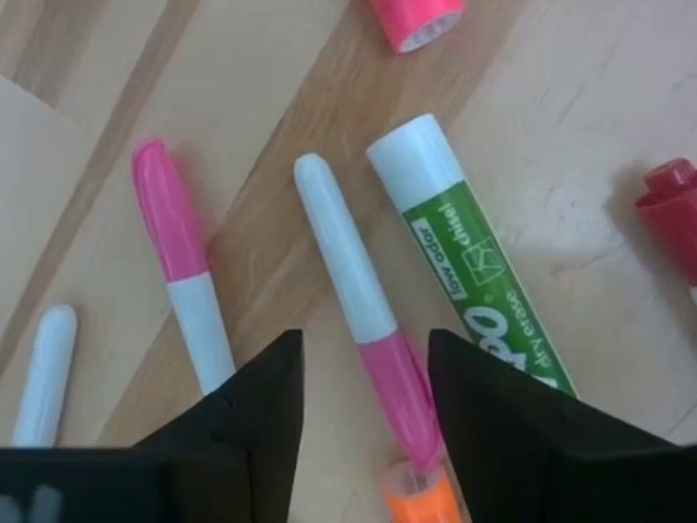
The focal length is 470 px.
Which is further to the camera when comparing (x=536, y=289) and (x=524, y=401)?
(x=536, y=289)

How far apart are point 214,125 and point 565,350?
0.369 ft

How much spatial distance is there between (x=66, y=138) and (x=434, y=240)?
10.9cm

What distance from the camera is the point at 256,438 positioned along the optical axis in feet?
0.199

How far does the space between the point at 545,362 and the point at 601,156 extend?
54 millimetres

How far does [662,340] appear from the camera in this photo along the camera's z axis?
0.126 m

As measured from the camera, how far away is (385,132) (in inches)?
4.90

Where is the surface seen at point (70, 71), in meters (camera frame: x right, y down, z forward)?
(-0.080, -0.054, 0.130)

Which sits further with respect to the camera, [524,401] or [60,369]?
[60,369]

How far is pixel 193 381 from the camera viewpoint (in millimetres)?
137

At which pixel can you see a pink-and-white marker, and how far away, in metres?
[356,313], 0.122 metres

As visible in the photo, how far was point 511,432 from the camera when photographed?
0.069m

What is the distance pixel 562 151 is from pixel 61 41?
14.0 cm

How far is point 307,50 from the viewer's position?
124 millimetres

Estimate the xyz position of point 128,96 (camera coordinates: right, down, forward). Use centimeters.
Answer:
(-6.2, -4.6, 12.9)

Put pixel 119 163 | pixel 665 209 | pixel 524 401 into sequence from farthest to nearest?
pixel 119 163 > pixel 665 209 > pixel 524 401

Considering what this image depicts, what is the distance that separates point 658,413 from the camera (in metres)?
0.128

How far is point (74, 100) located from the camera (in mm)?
130
